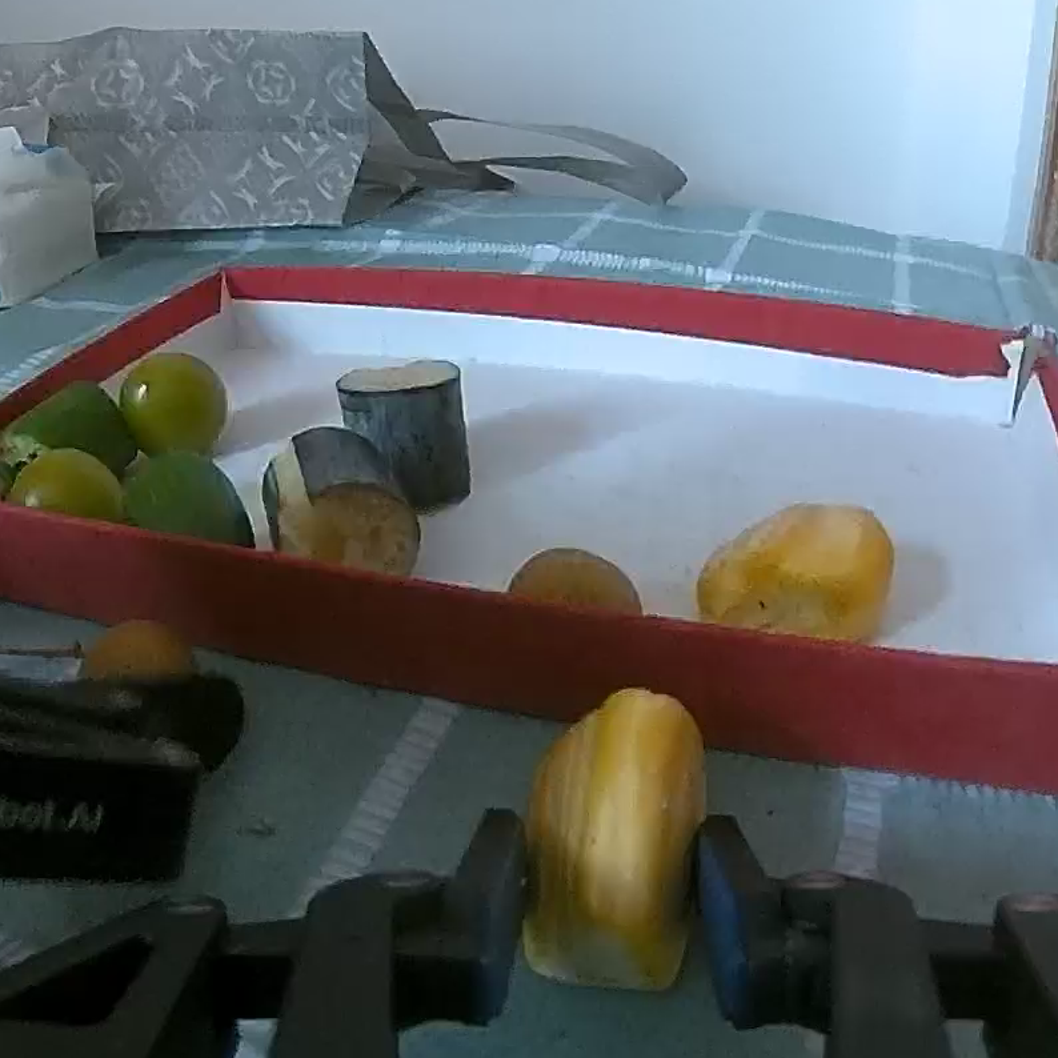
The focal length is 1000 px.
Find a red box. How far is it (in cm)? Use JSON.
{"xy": [990, 720], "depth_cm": 18.1}
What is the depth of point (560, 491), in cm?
29.0
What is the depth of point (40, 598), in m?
0.232
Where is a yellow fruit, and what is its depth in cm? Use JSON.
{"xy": [621, 786], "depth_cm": 13.2}
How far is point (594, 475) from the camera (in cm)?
29.9
